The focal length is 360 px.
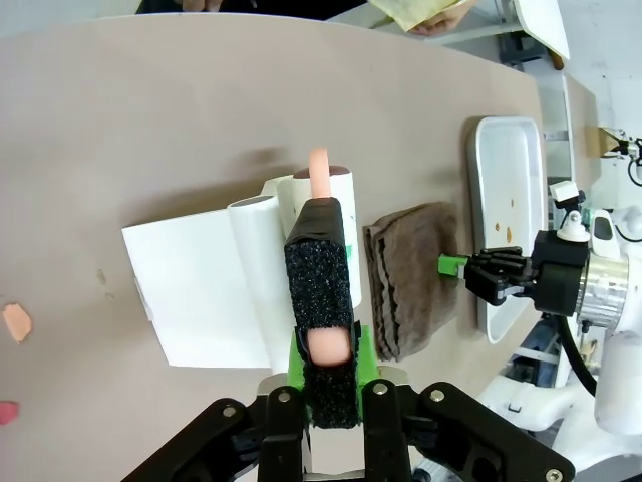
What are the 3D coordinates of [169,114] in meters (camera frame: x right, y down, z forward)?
(-0.108, -0.098, 0.217)

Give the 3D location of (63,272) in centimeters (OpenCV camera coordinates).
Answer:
(-16.5, 0.8, 18.4)

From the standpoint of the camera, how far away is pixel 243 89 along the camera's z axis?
0.250 meters

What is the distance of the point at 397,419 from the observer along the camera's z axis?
0.297 feet

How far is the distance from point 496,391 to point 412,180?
26.45 inches

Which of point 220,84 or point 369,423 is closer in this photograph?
point 369,423

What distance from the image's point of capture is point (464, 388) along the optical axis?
57.4 centimetres

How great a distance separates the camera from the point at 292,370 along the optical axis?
0.121 meters

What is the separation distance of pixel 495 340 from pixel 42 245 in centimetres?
61.6

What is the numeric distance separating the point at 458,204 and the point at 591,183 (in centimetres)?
222.7

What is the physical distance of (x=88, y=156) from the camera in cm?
18.6

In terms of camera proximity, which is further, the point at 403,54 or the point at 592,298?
the point at 403,54

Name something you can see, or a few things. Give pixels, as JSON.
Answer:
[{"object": "handle", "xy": [319, 170]}]

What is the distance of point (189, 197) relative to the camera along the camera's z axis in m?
0.236

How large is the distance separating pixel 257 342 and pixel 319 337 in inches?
4.32

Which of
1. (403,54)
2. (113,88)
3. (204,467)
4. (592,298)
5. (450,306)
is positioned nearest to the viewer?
(204,467)

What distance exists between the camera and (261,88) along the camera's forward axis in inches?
10.23

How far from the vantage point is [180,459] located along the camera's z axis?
3.05 inches
